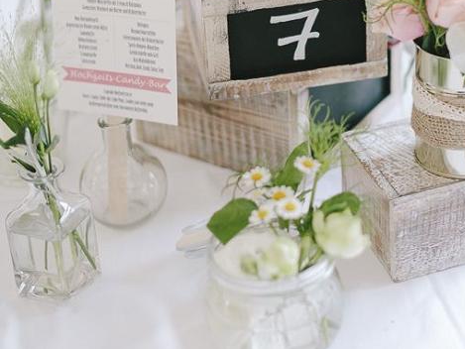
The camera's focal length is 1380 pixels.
the floral arrangement at 290,210 grip opening ... 9.1 cm
breadth of the small glass vase at 52,239 ... 6.3 cm
